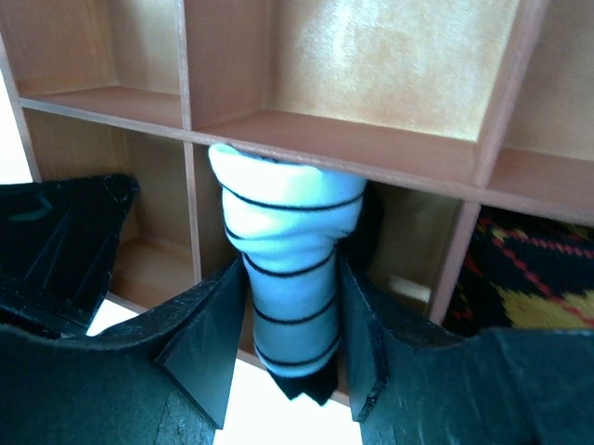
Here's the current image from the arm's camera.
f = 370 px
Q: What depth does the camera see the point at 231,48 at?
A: ~12.5 cm
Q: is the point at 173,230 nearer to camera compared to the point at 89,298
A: no
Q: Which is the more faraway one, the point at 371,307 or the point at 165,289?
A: the point at 165,289
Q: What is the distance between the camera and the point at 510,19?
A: ~10.9 cm
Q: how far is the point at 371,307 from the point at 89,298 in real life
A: ~12.1 cm
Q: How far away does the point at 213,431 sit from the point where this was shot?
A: ~10.2 cm
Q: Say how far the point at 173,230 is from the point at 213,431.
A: ~11.9 cm
